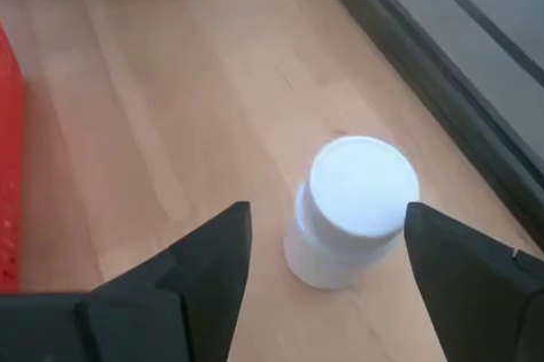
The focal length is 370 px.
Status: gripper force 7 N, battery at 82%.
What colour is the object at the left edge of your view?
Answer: The object at the left edge is red.
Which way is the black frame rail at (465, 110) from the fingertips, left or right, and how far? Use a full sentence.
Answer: For the fingers to line up with the black frame rail at (465, 110), the hand should shift 83 mm to the right.
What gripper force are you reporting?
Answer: My gripper force is 7 N.
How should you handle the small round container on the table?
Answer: I should grip it gently around its sides and keep it upright so that it doesn't tip over or get crushed.
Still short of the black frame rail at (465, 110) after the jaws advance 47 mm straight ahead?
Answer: yes
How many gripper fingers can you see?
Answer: I can see two gripper fingers.
